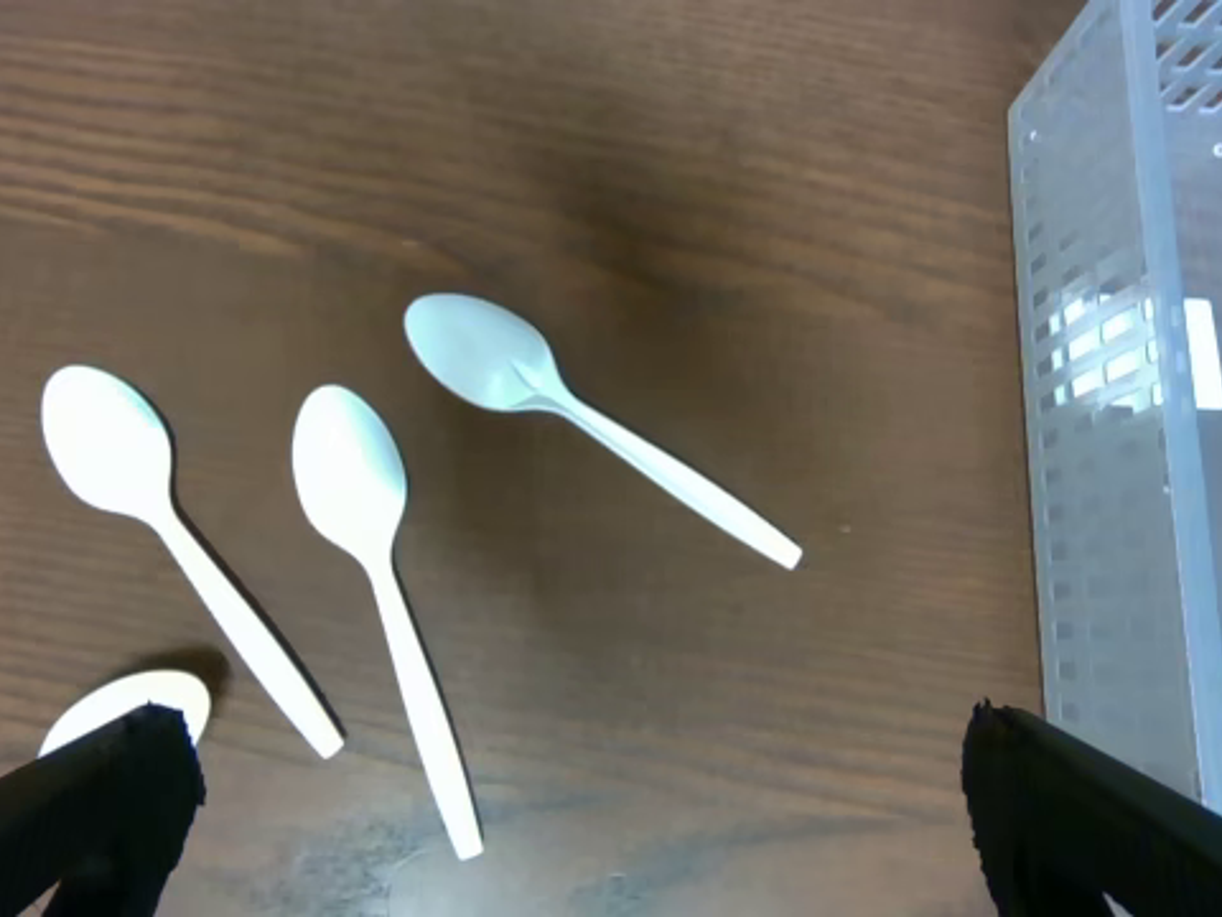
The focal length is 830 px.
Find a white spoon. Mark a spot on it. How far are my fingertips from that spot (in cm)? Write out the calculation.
Where the fingertips would meet: at (562, 753), depth ≈ 9.5 cm
White spoon: at (347, 459), depth ≈ 29.3 cm
Ahead = object depth - fingertip depth = 29.3 - 9.5 = 19.8 cm
Right of the fingertips ≈ -7.8 cm
Down from the fingertips ≈ -3.4 cm
Total distance = √(ahead² + right² + down²) = √(19.8² + (-7.8)² + (-3.4)²) = 21.6 cm
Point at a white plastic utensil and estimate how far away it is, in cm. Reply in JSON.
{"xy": [110, 447], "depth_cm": 29.0}
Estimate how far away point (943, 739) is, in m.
0.288
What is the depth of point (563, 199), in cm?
32.1
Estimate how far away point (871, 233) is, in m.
0.326
